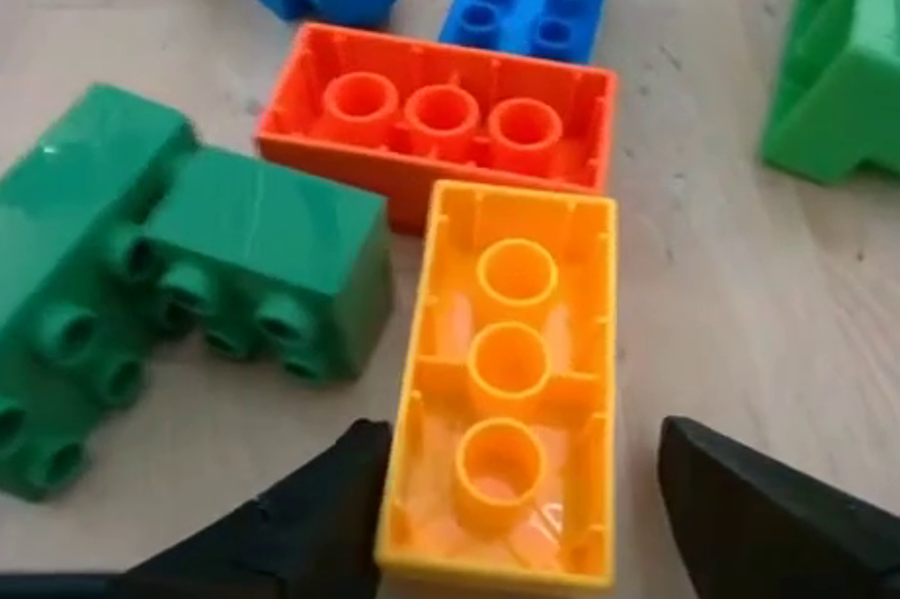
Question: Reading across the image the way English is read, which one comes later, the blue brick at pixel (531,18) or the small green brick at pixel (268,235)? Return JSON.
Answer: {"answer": "the blue brick"}

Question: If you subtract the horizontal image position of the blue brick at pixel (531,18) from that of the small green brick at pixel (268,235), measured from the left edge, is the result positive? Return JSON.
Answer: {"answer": "no"}

